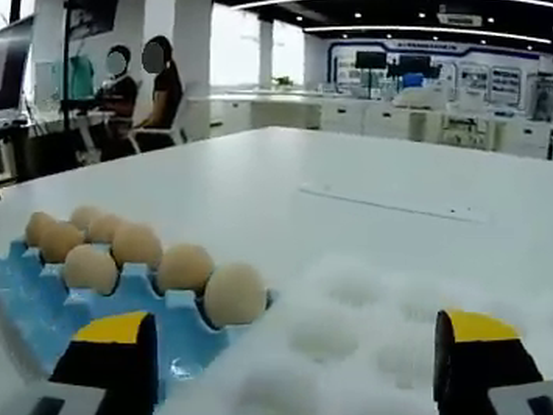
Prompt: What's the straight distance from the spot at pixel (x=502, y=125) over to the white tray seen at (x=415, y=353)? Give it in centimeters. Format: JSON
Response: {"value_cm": 273.7}

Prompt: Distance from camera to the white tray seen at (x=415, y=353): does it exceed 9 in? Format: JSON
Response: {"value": false}

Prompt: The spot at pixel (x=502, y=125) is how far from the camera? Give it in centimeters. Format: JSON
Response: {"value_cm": 214.6}

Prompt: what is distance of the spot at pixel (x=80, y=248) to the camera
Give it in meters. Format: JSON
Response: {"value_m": 0.207}

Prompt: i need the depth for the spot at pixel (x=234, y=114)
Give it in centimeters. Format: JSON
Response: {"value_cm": 340.8}

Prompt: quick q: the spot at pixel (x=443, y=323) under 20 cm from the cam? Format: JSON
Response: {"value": true}

